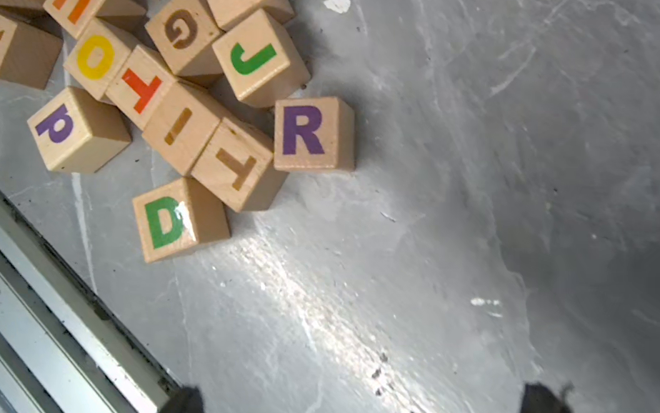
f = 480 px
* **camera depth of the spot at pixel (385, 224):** 225 millimeters
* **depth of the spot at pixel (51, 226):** 278 millimeters
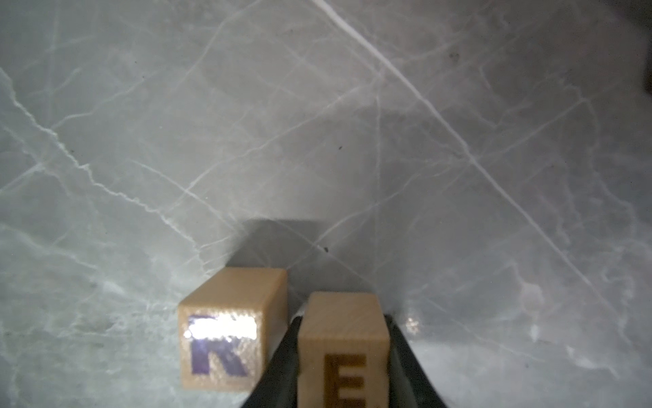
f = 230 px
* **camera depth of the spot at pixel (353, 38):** 93 millimeters
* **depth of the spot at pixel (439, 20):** 91 millimeters
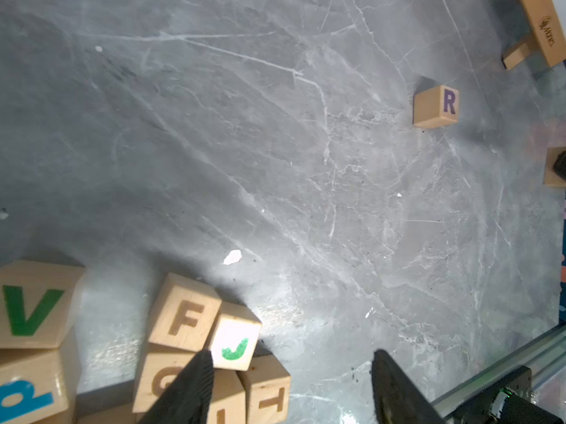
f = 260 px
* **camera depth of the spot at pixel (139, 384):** 138 millimeters
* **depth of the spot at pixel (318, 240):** 218 millimeters
